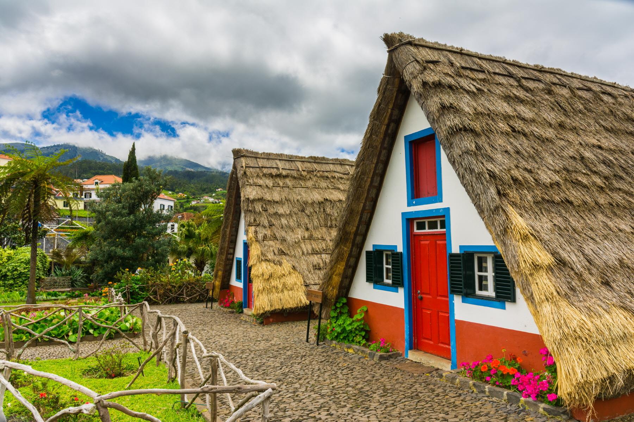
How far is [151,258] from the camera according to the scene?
1919 cm

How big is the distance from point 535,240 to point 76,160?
13.6 meters

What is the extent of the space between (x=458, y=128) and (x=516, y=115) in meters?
1.49

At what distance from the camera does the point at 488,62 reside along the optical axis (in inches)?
326

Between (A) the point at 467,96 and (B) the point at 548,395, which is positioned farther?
(A) the point at 467,96

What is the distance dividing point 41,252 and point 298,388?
57.3 feet

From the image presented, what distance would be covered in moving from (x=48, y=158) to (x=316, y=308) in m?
9.37

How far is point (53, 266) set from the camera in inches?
784

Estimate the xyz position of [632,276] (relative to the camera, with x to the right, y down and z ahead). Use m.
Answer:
(3.96, 0.82, 5.39)

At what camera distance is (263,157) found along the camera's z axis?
573 inches

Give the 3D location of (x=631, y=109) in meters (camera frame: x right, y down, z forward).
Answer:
(6.57, -2.13, 8.96)

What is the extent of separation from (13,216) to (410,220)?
43.4ft

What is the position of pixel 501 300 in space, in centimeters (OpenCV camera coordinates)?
(263, 127, 612)

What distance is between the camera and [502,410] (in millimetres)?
5254

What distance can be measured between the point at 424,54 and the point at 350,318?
214 inches

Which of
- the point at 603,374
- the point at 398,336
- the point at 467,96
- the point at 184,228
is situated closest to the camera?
the point at 603,374

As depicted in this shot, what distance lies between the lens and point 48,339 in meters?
9.68

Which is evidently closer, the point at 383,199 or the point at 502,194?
the point at 502,194

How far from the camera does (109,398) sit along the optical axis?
122 inches

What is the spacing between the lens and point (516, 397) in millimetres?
5371

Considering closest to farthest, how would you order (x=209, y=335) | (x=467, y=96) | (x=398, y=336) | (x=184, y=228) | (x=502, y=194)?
(x=502, y=194) < (x=467, y=96) < (x=398, y=336) < (x=209, y=335) < (x=184, y=228)

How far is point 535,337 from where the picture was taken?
5617 millimetres

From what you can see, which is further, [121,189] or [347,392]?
[121,189]
